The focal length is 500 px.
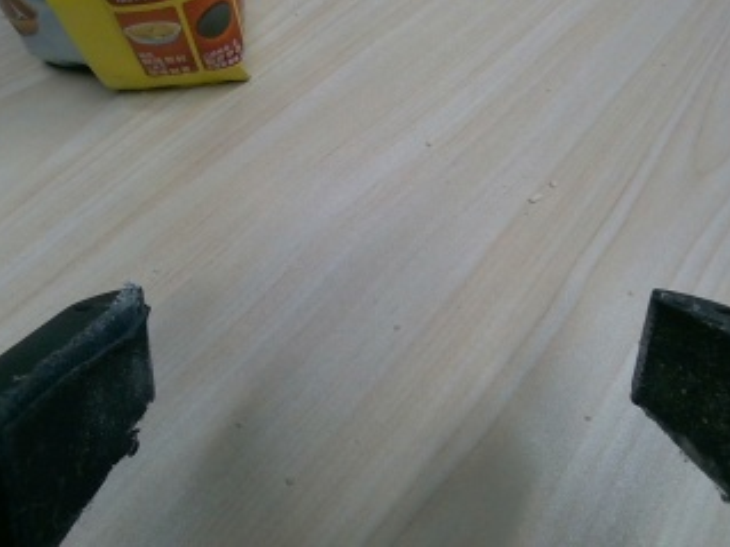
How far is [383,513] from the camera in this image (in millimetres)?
110

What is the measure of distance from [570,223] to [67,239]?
147mm

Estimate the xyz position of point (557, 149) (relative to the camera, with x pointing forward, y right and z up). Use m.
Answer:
(0.165, 0.063, 0.041)

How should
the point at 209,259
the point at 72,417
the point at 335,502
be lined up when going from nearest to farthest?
the point at 72,417, the point at 335,502, the point at 209,259

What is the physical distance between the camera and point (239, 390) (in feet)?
0.395

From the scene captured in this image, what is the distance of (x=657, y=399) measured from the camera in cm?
8.6

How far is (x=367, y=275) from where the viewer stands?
0.138 m

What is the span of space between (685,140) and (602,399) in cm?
10.1

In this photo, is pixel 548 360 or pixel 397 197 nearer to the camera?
pixel 548 360

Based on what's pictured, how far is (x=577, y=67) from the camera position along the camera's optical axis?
185 mm

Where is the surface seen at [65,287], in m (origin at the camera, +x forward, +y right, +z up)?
(0.130, -0.081, -0.004)

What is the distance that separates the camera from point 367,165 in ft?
0.514

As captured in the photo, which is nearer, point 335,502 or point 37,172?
point 335,502

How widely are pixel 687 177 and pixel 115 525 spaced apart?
0.189 metres

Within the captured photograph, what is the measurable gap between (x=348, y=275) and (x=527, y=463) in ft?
0.211

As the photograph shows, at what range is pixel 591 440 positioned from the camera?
0.121 meters

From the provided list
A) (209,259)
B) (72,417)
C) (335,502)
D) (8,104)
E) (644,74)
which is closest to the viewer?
(72,417)

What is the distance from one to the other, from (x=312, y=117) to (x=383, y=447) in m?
0.107

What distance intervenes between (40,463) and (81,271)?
0.294 ft

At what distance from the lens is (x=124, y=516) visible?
106 millimetres

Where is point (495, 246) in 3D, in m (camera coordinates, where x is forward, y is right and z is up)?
(0.145, 0.038, 0.008)

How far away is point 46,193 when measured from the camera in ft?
0.471

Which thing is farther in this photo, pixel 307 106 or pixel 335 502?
pixel 307 106
